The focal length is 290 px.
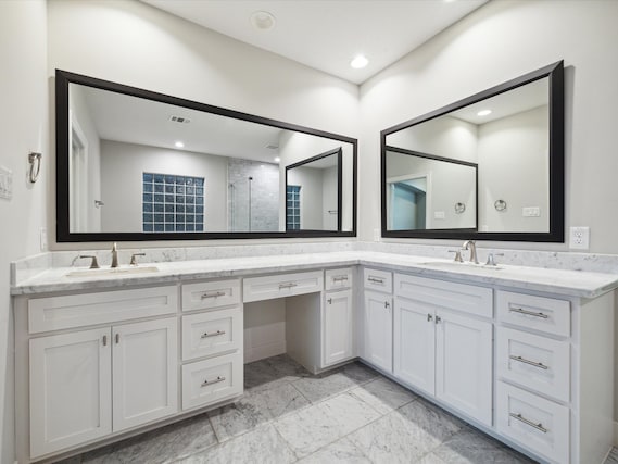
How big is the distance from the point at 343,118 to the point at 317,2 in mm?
1122

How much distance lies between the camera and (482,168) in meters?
2.10

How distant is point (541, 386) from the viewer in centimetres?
133

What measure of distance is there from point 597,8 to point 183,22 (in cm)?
254

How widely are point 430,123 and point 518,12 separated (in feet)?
2.65

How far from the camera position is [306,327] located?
7.51 ft

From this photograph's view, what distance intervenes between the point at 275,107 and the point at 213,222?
1170 mm

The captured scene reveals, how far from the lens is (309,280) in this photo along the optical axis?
2086 millimetres

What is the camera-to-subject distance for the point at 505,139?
6.53 ft

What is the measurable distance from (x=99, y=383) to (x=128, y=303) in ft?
1.27

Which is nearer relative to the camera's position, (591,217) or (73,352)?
(73,352)

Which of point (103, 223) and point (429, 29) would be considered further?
point (429, 29)

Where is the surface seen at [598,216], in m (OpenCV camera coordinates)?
(1.53, -0.08, 1.60)

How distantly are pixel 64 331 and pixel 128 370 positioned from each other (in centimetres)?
35

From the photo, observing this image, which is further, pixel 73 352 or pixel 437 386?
pixel 437 386

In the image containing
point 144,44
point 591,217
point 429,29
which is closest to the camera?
point 591,217

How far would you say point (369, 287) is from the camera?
2.23m

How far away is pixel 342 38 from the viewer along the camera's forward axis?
2368mm

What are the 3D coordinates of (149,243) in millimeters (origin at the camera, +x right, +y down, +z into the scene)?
(-1114, 84, 1941)

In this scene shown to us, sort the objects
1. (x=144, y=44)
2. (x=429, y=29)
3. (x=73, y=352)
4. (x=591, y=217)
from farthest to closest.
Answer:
(x=429, y=29) > (x=144, y=44) > (x=591, y=217) > (x=73, y=352)

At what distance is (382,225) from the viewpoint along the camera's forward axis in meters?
2.83

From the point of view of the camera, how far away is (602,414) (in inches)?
56.1

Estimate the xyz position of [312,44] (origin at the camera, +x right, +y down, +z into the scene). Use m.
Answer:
(0.02, -1.58, 2.42)
